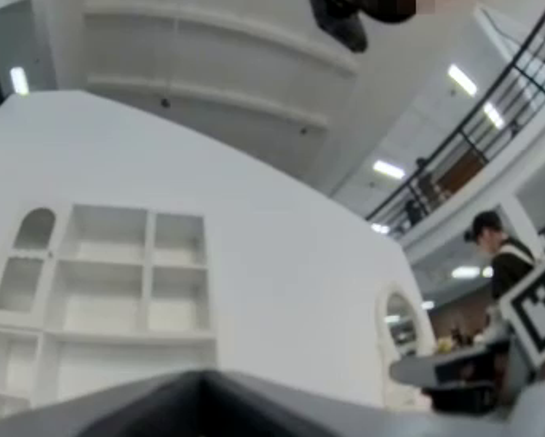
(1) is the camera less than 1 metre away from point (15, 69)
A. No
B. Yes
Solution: A
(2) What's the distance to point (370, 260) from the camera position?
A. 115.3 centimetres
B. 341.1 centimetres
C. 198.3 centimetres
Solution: C
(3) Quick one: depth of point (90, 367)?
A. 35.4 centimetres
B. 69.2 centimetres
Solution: B
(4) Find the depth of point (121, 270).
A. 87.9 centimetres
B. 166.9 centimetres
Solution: A
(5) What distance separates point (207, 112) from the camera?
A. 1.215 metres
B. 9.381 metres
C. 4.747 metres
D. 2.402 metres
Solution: C
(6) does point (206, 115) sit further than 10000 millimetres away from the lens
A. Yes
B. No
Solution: B
